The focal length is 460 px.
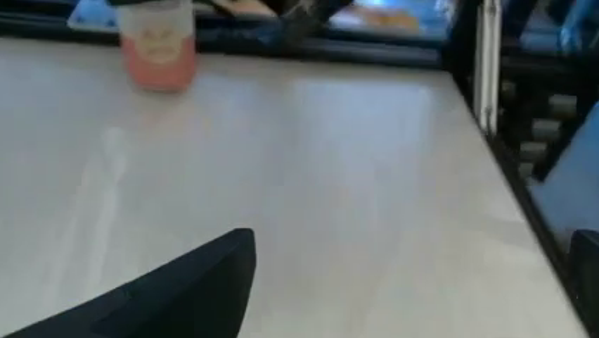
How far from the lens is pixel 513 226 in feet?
1.29

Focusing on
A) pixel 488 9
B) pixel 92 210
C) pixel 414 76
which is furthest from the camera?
pixel 414 76

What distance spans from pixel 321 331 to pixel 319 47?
347 mm

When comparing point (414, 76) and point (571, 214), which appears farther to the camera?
point (571, 214)

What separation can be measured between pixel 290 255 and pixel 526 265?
199 mm

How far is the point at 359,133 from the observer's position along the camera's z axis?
0.46 meters

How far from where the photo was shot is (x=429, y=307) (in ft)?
1.07

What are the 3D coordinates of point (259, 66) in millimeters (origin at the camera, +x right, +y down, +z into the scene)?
(-44, -115, 524)

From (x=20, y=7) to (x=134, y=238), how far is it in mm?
340

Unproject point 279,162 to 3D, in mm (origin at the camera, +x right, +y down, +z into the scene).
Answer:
(-17, -6, 418)

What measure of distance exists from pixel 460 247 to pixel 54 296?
0.976 feet

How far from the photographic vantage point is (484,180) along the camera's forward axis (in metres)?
0.43

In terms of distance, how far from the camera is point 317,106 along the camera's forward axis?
485mm

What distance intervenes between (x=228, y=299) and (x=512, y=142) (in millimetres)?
653

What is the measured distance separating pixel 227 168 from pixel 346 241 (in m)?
0.12

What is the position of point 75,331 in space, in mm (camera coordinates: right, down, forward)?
(-32, 23, 68)

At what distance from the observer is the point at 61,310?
11.95 inches

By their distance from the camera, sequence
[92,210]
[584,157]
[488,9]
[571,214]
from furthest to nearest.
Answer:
[584,157], [571,214], [488,9], [92,210]

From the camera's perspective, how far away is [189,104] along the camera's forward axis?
461 millimetres

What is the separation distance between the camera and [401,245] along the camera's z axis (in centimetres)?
36.5

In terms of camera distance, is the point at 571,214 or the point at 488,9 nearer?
the point at 488,9

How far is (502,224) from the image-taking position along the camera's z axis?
0.39 meters
